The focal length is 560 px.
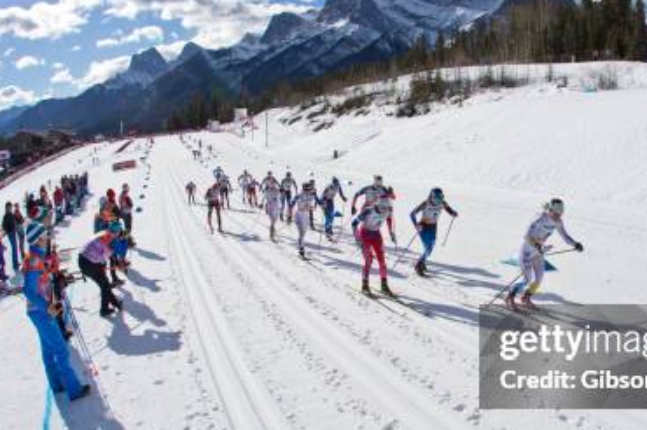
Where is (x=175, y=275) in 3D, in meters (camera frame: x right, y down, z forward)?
(-3.55, 1.49, 14.16)

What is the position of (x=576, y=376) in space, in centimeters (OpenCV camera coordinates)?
(337, 216, 715)

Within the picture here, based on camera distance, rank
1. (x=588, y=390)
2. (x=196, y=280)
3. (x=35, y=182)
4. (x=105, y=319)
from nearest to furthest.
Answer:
1. (x=588, y=390)
2. (x=105, y=319)
3. (x=196, y=280)
4. (x=35, y=182)

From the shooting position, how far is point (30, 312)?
754 centimetres

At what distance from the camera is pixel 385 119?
60.6 meters

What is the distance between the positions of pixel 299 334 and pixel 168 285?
16.4ft

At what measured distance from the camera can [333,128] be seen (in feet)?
228

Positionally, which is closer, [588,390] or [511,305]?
[588,390]

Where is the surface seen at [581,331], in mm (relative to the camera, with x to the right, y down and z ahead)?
(4142, 1867, 8624)

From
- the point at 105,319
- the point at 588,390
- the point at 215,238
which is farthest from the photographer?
the point at 215,238

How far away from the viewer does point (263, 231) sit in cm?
1970

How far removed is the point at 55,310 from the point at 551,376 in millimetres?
6566

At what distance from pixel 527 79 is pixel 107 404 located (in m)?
58.1

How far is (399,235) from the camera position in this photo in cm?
1783

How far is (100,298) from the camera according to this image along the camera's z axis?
12600mm

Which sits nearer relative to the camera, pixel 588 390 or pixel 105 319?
pixel 588 390

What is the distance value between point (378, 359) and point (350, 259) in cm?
690

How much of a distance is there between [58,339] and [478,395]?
216 inches

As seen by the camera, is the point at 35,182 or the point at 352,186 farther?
the point at 35,182

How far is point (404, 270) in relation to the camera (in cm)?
1312

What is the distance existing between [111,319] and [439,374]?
663 centimetres

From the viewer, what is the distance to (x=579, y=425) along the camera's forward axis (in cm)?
601

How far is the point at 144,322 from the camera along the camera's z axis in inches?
421
